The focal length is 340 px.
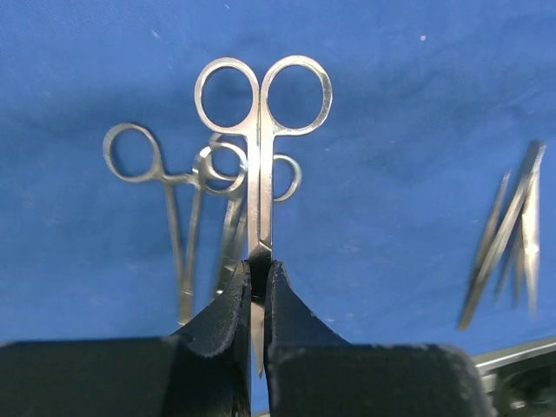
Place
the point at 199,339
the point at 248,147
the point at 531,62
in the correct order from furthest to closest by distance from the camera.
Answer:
the point at 531,62, the point at 248,147, the point at 199,339

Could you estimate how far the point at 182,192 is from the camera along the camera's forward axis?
6.92 inches

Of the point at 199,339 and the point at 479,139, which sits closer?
the point at 199,339

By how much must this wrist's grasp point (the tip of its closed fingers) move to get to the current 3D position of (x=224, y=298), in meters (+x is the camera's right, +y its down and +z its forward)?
(-0.010, 0.002, -0.047)

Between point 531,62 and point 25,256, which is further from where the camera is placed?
point 531,62

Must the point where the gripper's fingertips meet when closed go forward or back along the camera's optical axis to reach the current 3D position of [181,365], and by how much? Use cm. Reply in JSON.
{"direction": "back", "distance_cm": 11.2}

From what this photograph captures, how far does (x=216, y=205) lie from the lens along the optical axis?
18.3 cm

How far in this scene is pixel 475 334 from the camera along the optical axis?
0.276 meters

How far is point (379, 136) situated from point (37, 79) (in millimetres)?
166

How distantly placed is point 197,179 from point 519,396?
0.358m

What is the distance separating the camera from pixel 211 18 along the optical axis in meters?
0.150

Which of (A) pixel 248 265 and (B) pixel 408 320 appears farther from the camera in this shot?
(B) pixel 408 320

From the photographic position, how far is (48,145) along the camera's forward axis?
0.153 meters

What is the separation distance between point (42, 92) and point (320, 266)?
6.67 inches

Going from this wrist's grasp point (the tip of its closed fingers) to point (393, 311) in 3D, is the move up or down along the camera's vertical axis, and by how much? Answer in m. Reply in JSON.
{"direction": "down", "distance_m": 0.048}

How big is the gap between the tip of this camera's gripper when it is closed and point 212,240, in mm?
54

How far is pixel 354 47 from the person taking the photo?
168 mm

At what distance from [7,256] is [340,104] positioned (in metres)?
0.186

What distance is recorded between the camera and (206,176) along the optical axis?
0.175 m

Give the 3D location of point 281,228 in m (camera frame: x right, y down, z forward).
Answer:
(-0.001, 0.010, 0.198)

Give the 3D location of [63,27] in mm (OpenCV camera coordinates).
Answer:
(-91, -76, 139)

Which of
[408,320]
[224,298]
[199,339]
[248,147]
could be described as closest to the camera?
[199,339]

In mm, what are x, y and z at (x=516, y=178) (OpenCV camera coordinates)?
(156, -22, 224)

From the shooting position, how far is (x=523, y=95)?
0.199m

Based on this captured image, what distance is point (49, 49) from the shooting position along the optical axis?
140mm

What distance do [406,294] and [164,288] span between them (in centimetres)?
16.4
